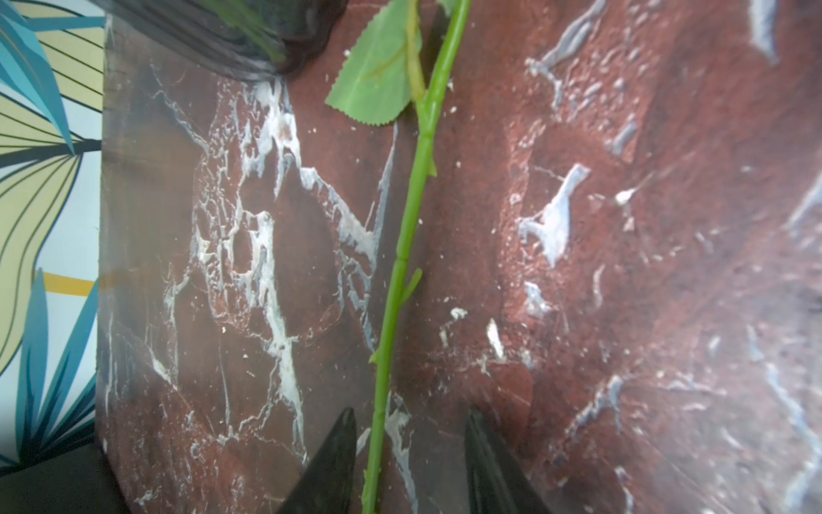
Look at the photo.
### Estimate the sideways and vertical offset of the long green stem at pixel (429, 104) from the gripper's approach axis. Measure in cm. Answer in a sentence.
The in-plane displacement from the gripper axis to the long green stem at pixel (429, 104) amounts to 0.6 centimeters right and 8.7 centimeters up.

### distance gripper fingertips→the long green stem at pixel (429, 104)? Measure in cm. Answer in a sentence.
Measured from the fingertips, the long green stem at pixel (429, 104) is 9.3 centimeters away.

